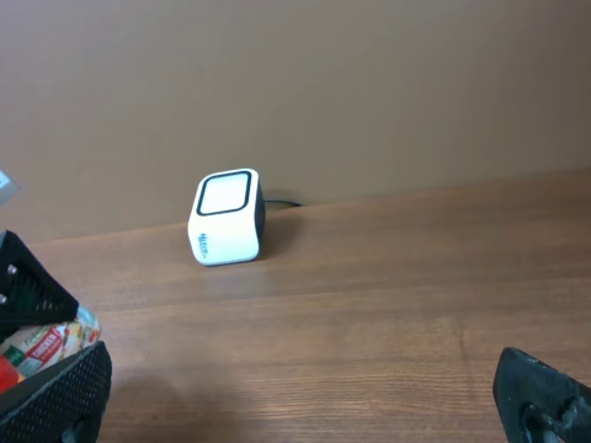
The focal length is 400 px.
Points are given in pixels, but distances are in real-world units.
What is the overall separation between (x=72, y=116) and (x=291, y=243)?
397mm

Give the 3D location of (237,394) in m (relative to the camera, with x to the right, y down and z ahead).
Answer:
(-0.047, 0.141, 0.326)

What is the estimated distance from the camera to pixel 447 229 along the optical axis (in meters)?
0.485

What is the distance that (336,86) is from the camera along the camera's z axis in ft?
1.788

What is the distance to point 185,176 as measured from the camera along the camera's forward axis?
63.9 centimetres

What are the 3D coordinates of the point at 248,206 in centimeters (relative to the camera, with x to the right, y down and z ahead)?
(-6.0, -1.9, 50.9)

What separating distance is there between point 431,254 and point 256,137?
0.304 meters

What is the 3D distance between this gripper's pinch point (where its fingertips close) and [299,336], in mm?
286

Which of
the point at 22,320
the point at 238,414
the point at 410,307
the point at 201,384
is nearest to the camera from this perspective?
the point at 22,320

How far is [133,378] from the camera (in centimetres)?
36.7

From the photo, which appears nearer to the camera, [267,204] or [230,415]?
[230,415]

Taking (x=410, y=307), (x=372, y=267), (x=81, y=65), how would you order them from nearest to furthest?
(x=410, y=307) → (x=372, y=267) → (x=81, y=65)

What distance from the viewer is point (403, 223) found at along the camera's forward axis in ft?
1.704

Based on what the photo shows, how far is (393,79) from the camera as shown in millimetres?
531

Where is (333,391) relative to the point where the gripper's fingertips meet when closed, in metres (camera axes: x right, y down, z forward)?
(0.028, 0.098, 0.214)

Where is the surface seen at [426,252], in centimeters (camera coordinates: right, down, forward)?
(14.9, 3.6, 45.1)

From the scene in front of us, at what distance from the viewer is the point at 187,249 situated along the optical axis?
0.581m

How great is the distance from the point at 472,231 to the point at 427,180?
0.143m

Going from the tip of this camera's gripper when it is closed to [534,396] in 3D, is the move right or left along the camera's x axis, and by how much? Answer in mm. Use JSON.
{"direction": "right", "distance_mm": 46}

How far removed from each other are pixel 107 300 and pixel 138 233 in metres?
0.190

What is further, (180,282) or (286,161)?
(286,161)

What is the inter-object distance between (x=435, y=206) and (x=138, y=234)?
0.469 metres

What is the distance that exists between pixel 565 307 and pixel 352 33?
1.294 ft

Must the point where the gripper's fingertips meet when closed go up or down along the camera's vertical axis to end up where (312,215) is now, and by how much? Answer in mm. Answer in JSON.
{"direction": "up", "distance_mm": 43}

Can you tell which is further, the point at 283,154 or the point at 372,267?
the point at 283,154

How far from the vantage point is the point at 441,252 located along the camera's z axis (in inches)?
17.53

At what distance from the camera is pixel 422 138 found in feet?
1.842
